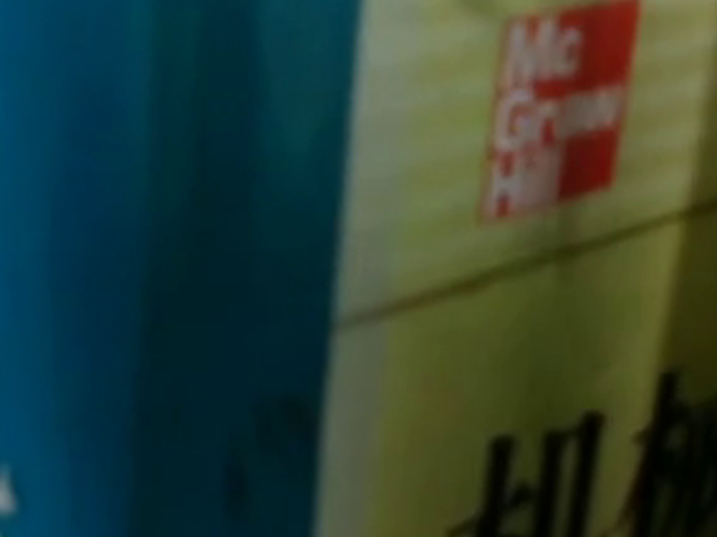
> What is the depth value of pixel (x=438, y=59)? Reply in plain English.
The camera depth at pixel (x=438, y=59) is 3.3 inches.
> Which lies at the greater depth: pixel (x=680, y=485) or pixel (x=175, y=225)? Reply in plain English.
Comparing how far pixel (x=680, y=485) and pixel (x=175, y=225) are from the camera, the farther is pixel (x=680, y=485).
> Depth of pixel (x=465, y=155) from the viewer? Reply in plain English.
The distance between the camera and pixel (x=465, y=155) comes out to 3.5 inches.
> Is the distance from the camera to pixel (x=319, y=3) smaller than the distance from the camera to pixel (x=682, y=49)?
yes
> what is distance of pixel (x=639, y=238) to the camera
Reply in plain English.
Pixel (x=639, y=238) is at a depth of 4.1 inches.
